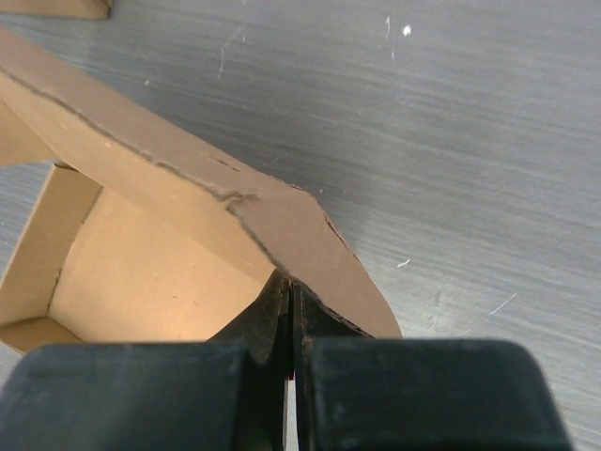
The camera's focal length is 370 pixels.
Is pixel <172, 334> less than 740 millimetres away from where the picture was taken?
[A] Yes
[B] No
A
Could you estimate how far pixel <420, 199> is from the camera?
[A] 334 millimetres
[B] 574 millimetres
A
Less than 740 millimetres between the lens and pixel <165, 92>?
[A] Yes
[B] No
A
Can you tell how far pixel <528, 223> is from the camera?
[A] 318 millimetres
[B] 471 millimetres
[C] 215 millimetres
A
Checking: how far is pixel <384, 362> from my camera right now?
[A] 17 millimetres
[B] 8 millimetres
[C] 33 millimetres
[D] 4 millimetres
C
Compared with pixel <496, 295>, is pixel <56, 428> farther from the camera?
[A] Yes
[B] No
B
